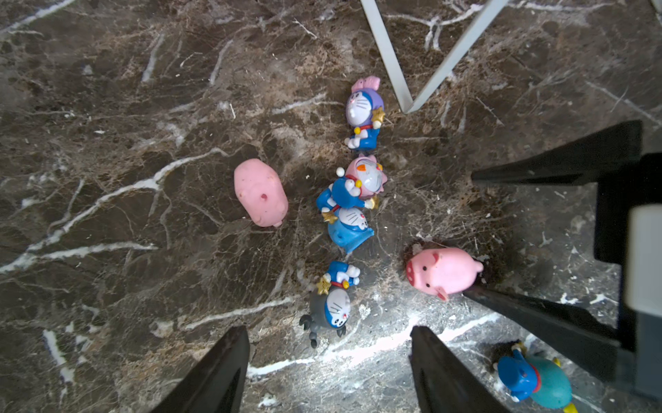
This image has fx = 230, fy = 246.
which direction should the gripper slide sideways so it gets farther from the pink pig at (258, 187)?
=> right
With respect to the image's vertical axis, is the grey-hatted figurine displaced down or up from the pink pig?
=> down
